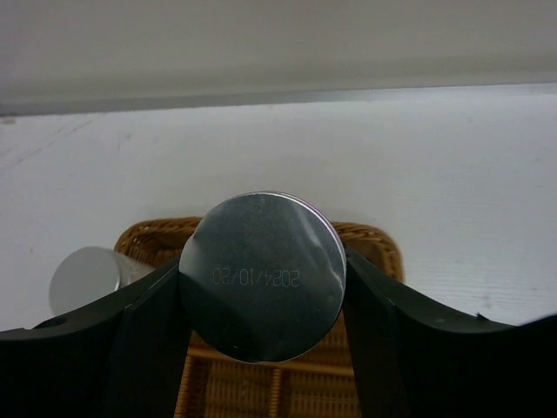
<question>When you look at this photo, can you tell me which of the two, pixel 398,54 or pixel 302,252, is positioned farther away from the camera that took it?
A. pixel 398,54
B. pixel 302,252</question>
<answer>A.</answer>
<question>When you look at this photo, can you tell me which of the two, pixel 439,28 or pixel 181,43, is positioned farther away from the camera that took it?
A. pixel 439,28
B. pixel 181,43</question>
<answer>B.</answer>
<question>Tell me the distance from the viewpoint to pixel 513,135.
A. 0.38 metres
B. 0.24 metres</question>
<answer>A.</answer>
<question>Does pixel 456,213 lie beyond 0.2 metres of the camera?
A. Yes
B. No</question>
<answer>A.</answer>
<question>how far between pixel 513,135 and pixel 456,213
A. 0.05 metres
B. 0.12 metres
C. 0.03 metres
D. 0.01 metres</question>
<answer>B.</answer>
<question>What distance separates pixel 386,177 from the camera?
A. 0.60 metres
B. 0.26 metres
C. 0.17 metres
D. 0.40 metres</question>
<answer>D.</answer>
